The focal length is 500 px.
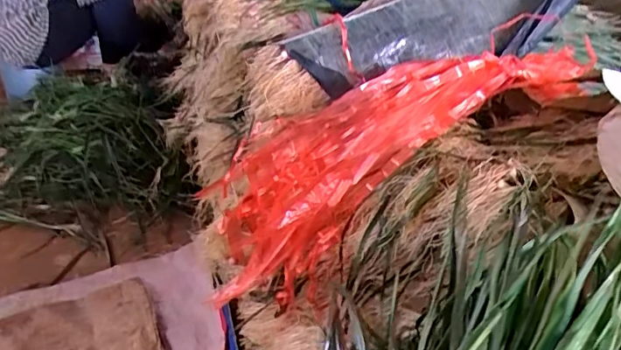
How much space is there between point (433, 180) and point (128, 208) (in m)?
0.95

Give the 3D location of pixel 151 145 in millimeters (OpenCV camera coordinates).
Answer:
(-404, -74, 1279)

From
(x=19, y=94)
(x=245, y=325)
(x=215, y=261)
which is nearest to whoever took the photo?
(x=245, y=325)

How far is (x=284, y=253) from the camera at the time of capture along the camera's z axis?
673 millimetres

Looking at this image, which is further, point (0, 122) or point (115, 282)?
point (0, 122)

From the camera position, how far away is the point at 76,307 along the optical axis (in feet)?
3.10

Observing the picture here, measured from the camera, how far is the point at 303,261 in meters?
0.68

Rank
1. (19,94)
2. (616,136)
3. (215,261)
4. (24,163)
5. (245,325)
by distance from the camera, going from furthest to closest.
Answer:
(19,94) → (24,163) → (215,261) → (245,325) → (616,136)

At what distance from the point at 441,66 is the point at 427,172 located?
15.0 cm

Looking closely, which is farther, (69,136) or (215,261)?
(69,136)

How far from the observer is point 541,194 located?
48.0 cm

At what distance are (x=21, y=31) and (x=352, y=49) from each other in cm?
83.7

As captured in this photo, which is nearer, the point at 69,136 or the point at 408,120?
the point at 408,120

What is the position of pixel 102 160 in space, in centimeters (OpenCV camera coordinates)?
(-53.2, -3.7, 128.9)

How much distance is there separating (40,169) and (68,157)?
0.07 meters

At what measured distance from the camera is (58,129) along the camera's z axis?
1240 millimetres

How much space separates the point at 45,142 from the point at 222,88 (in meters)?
0.54

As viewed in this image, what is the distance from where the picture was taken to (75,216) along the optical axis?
1208mm

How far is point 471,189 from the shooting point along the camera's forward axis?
49.4cm

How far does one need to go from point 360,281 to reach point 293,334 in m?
0.11

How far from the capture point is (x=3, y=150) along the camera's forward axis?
1271 millimetres

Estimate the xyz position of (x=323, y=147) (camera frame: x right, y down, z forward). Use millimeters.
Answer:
(17, -37, 669)

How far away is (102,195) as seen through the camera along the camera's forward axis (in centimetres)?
126.3
